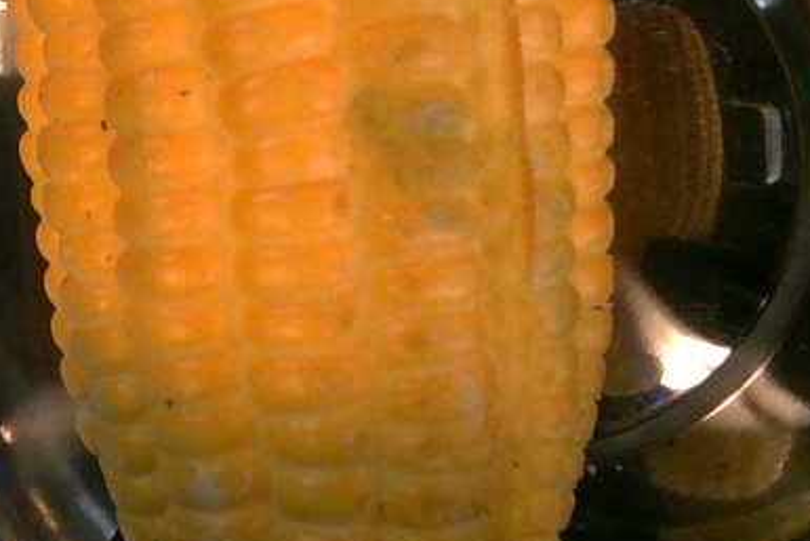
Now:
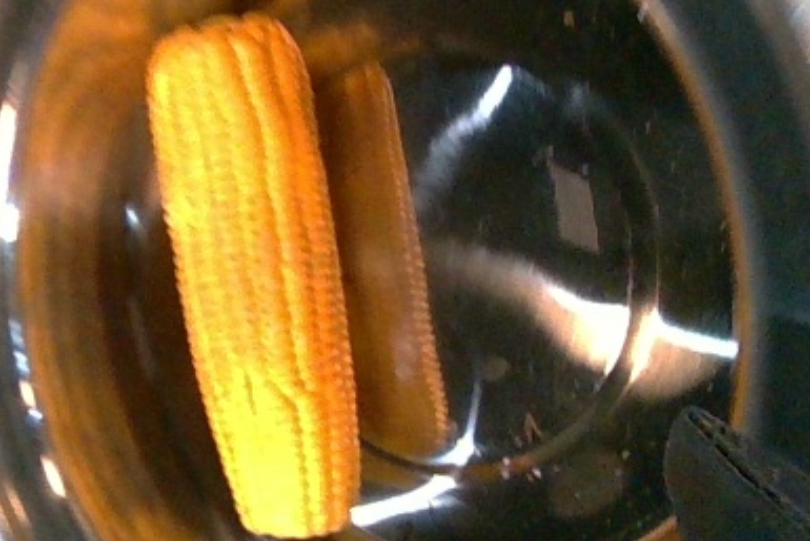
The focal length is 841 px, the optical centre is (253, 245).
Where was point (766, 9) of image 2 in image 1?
out of view
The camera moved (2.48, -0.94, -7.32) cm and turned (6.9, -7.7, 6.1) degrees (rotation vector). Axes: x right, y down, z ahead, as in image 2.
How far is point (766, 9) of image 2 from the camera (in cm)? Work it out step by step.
In image 1: out of view, so can't triangulate
Estimated depth: about 11.2 cm
